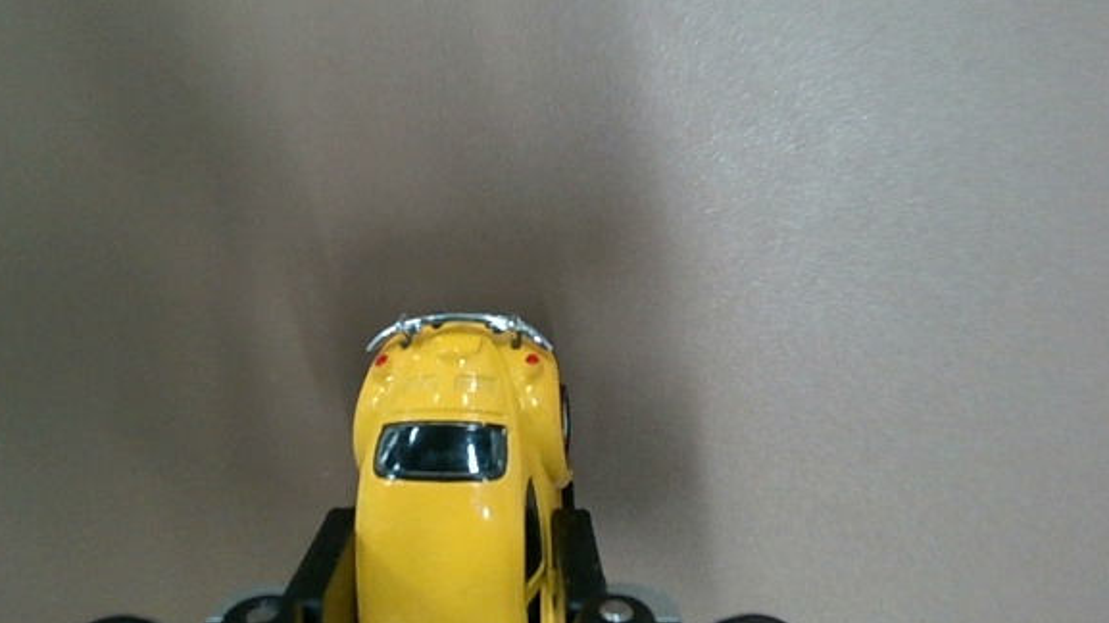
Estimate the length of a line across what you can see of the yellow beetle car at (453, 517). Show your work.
True size ~ 3.8 cm
Edges: (356, 517), (548, 517)
Size in the image = 548 - 356 = 192 px
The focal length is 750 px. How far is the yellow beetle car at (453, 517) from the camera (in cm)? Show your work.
Depth = focal length * true size / size in the image = 750 * 3.8 / 192 = 14.8 cm
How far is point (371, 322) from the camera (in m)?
0.180
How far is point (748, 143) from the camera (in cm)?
16.3
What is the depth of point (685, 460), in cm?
17.6
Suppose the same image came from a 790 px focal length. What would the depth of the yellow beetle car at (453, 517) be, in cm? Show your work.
Depth = focal length * true size / size in the image = 790 * 3.8 / 192 = 15.6 cm
